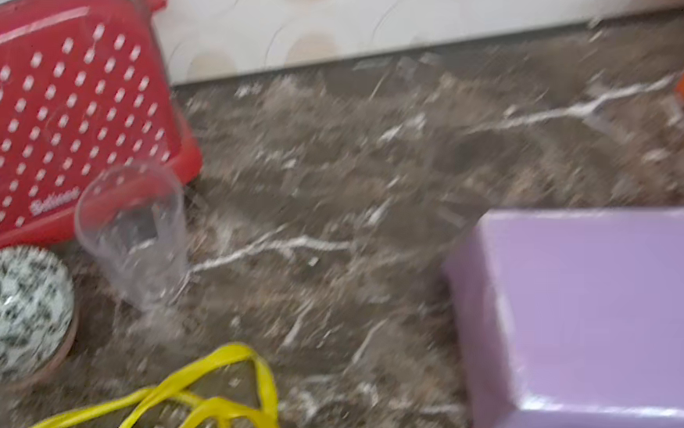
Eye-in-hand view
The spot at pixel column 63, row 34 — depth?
approximately 349 mm

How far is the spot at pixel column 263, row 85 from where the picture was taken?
approximately 584 mm

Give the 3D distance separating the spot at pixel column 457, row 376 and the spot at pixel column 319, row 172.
approximately 209 mm

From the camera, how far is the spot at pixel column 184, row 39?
approximately 585 mm

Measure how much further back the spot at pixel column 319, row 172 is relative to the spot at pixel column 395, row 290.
approximately 69 mm

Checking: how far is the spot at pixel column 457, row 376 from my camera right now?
approximately 412 mm

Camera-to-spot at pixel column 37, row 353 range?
approximately 374 mm

